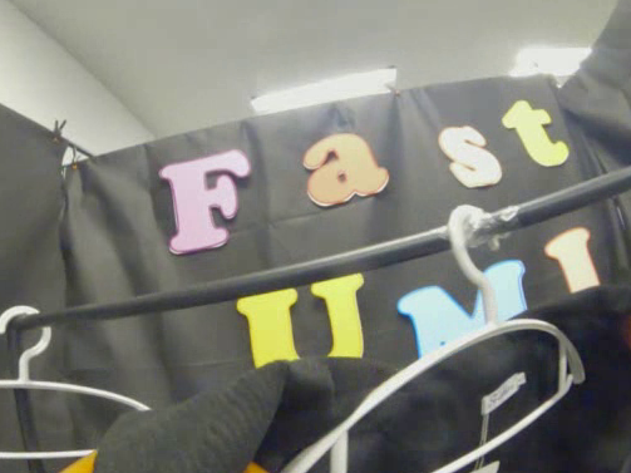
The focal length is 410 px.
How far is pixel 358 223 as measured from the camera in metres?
1.136

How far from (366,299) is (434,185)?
43.7 cm

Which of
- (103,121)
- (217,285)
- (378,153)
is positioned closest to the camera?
(217,285)

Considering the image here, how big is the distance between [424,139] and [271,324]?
2.595ft

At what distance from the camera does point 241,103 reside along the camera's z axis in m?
2.850

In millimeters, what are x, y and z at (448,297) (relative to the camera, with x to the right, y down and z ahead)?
(368, 179, 1030)

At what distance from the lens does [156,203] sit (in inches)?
45.71

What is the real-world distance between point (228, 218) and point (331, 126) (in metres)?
0.491

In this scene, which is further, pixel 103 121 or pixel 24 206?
pixel 103 121

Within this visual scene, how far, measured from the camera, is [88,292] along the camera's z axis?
102.9cm

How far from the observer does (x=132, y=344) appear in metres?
0.950

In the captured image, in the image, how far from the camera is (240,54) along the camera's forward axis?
2.377 m

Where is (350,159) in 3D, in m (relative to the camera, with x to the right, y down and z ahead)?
(0.118, -0.260, 1.228)

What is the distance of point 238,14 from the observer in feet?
6.788

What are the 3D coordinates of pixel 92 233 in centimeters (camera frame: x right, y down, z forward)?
(-69.3, -0.6, 111.5)

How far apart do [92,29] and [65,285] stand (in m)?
1.965

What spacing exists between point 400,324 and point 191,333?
0.542 m

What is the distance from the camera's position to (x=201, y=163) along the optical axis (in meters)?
1.221

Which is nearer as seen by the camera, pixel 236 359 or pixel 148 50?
pixel 236 359

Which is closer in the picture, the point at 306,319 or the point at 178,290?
the point at 178,290

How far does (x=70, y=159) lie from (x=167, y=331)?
948 mm

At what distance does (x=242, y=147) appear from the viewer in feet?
4.128

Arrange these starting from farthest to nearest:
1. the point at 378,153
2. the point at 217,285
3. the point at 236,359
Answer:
the point at 378,153 > the point at 236,359 > the point at 217,285
